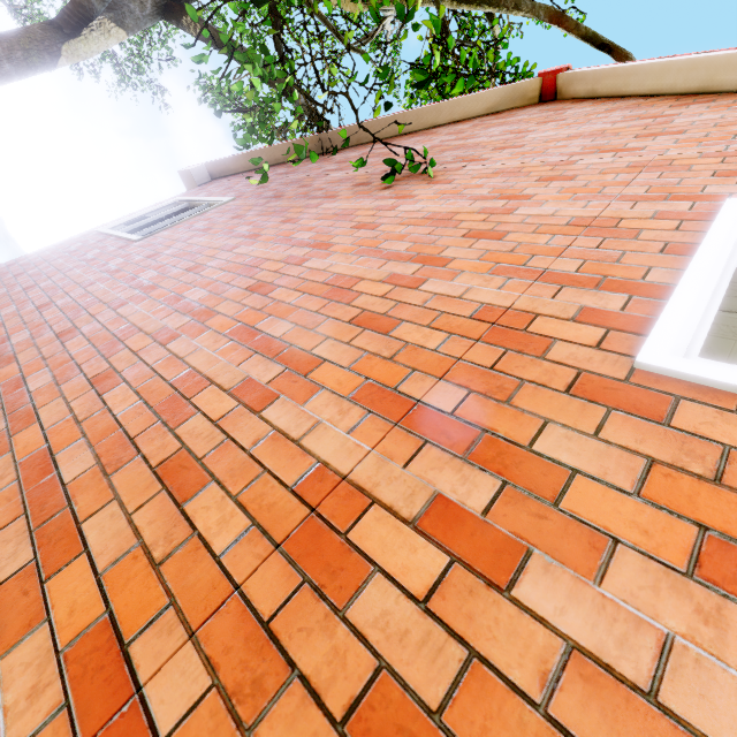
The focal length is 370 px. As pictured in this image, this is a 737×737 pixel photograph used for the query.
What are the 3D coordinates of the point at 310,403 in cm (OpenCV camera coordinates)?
(-22, 13, 138)

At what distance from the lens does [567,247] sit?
1.85m

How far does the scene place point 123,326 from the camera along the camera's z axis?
2406 mm

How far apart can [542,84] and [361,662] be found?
6798mm

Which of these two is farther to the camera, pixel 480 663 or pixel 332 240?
pixel 332 240

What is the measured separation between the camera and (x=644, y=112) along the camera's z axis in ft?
11.6

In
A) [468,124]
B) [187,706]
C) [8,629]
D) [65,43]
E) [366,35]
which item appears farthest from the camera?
[366,35]

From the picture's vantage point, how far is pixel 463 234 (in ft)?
7.48

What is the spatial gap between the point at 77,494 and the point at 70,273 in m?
3.65

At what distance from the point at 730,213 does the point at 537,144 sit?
234 centimetres

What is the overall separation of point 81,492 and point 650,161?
3.65 m

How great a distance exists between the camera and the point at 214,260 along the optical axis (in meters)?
3.05

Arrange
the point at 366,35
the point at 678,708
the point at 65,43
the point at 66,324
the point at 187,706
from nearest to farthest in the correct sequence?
the point at 678,708 → the point at 187,706 → the point at 66,324 → the point at 65,43 → the point at 366,35

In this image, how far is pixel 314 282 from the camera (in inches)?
88.0

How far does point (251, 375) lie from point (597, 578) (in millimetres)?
1366

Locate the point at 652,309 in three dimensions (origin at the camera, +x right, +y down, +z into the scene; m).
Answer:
(1.04, -0.22, 1.35)

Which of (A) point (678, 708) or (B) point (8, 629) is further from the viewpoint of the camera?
(B) point (8, 629)

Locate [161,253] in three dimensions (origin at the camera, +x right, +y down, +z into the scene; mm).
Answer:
(-2041, -1131, 3639)

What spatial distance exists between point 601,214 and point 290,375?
6.27ft

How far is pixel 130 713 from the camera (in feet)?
2.50

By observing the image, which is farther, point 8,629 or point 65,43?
point 65,43

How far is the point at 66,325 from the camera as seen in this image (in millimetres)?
2680

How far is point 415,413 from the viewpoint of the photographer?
122cm
